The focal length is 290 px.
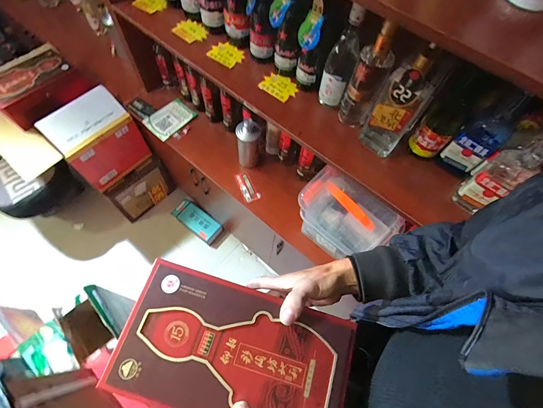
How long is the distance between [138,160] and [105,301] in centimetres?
62.6

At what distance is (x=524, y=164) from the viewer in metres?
0.49

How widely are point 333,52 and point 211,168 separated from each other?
0.56 meters

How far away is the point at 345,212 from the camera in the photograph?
2.821 feet

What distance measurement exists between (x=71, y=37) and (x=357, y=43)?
147.5 cm

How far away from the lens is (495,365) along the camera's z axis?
6.23 inches

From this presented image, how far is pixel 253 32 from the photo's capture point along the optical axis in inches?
28.16

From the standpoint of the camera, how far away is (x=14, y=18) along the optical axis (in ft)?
4.55

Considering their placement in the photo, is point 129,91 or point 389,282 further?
point 129,91

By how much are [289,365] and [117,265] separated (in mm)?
1357

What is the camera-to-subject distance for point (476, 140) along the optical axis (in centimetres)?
57.4

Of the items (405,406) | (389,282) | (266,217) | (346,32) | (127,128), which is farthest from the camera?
(127,128)

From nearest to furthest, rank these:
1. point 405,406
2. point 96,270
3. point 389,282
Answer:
1. point 405,406
2. point 389,282
3. point 96,270

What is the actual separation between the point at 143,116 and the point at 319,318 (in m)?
1.03

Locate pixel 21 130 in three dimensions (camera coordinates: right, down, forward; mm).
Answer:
(-923, -273, 1063)

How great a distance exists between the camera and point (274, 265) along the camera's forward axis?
4.470 feet

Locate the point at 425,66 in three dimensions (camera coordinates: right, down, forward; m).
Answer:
(0.256, -0.229, 0.479)

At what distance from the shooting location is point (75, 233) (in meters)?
1.48

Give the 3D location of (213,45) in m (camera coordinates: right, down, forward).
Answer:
(-0.170, -0.462, 0.840)

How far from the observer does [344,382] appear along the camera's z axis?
1.195 ft

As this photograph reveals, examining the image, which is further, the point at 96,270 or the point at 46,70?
the point at 96,270

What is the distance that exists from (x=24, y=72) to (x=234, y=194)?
2.882 feet

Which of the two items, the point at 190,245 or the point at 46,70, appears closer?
the point at 46,70
